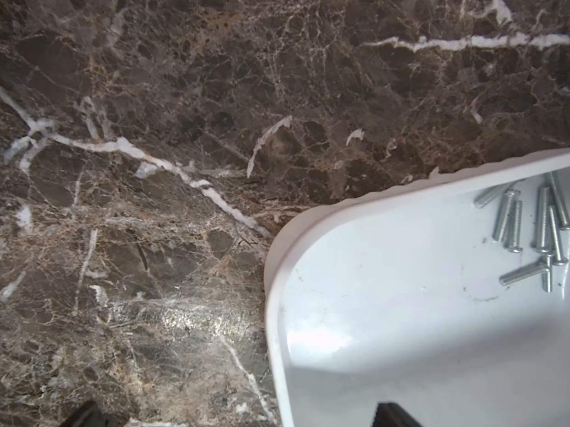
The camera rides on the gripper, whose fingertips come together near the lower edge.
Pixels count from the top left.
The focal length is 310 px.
* **shift to point the jaws at the screws at (540, 225) (centimeters; use signs: + is right and down):** 21.1, -0.2
* **axial distance tip to the screws at (540, 225) (centimeters):** 13.5
